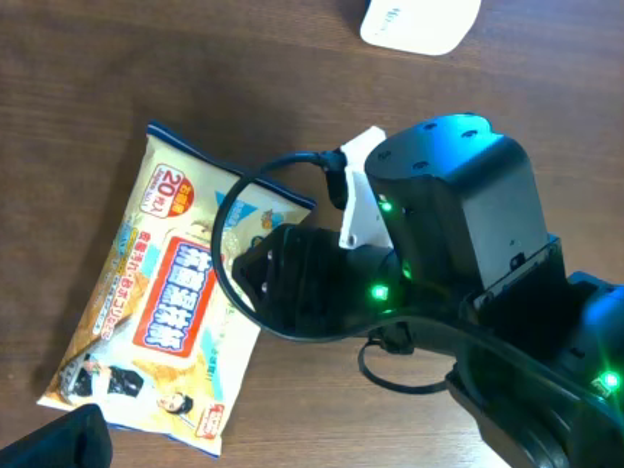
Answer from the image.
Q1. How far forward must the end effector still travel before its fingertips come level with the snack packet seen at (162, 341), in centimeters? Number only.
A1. 21.4

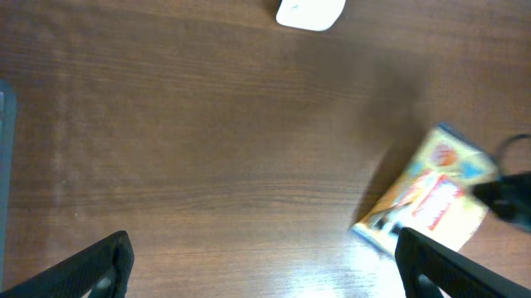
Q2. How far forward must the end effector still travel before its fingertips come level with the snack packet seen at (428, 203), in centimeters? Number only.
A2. 26.8

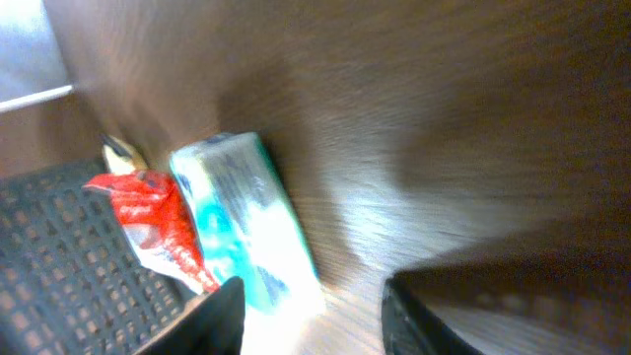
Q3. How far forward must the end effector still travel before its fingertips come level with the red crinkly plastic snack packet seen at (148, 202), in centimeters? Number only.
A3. 16.5

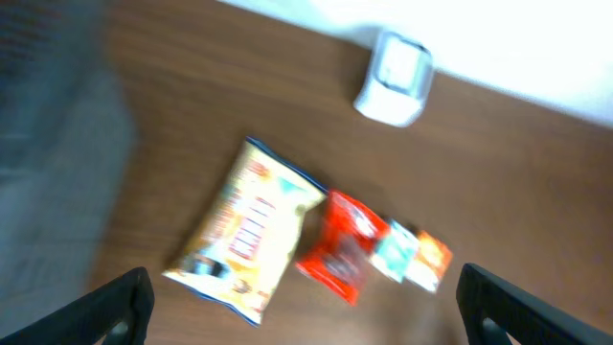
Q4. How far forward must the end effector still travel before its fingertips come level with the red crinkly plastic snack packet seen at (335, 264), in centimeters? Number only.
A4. 26.3

